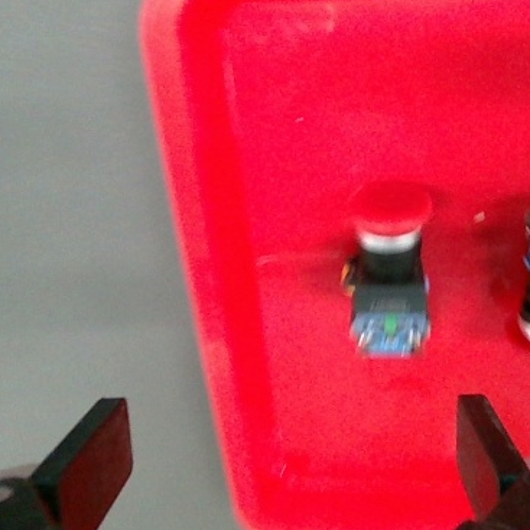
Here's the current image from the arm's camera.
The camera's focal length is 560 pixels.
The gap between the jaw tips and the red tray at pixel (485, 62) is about 16.3 cm.
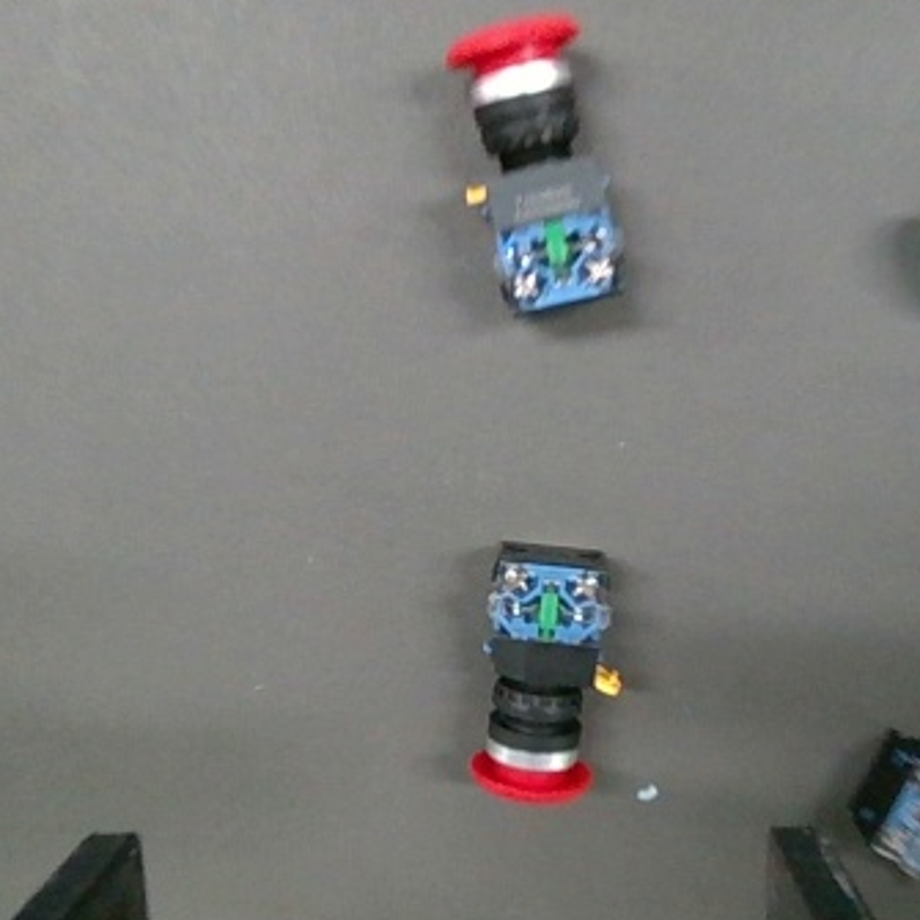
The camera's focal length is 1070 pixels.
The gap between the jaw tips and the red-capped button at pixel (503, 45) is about 22.1 cm.
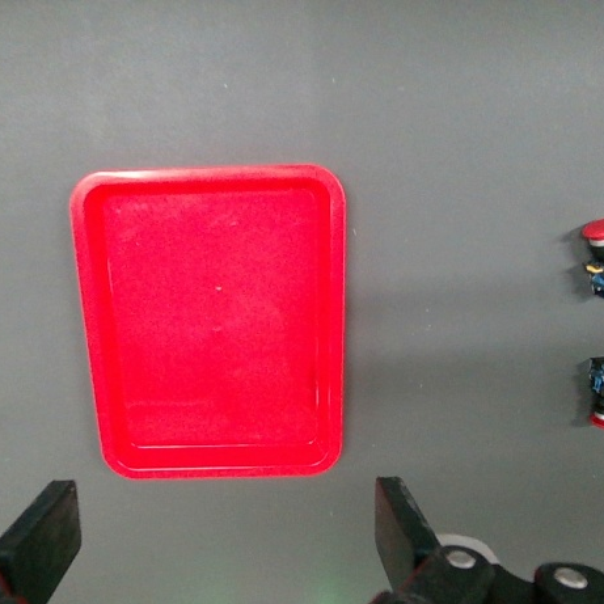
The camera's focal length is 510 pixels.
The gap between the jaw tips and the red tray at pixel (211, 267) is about 38.6 cm.
